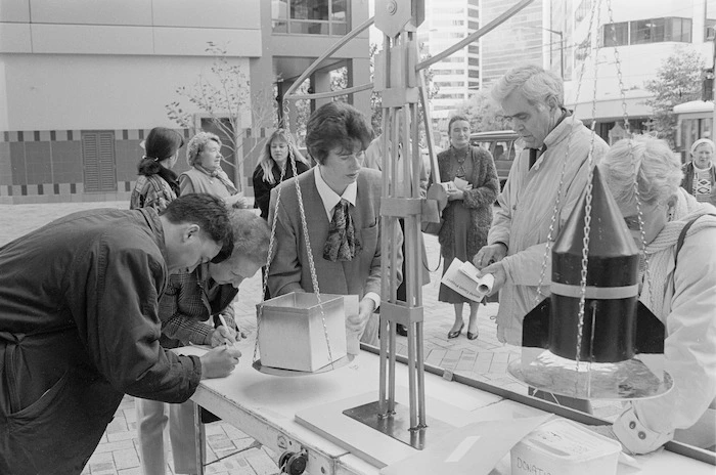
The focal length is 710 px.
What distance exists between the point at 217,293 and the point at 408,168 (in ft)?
3.40

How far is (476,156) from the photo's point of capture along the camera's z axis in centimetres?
511

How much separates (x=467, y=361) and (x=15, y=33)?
12.2 meters

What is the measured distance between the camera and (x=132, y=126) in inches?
566

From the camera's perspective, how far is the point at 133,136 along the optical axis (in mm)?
14477

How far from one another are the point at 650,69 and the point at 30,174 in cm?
2044

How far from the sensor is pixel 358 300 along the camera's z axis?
2.06 meters

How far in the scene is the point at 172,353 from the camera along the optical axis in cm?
179

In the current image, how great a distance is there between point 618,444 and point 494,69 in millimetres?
40792

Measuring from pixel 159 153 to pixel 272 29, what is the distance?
12.3 m

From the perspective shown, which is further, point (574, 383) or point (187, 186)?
point (187, 186)

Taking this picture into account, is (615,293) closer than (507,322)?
Yes

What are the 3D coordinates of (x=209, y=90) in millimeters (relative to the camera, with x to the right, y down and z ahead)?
(-3033, -2991, 14547)

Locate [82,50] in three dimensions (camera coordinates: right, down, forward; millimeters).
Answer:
(-5282, -3577, 13680)

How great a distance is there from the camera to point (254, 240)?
2.11 m

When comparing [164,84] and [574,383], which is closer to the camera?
[574,383]

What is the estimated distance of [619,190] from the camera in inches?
58.4

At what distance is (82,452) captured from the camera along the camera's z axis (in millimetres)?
1701

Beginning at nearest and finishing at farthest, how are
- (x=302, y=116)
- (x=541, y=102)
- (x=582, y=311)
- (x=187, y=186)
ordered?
(x=582, y=311)
(x=541, y=102)
(x=187, y=186)
(x=302, y=116)

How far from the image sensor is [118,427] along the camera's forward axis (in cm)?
362

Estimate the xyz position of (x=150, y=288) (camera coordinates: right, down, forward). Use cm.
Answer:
(-45, 11, 154)

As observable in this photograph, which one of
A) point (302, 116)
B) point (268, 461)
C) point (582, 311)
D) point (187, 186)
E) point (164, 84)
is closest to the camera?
point (582, 311)

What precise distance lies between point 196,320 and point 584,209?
1.56 meters
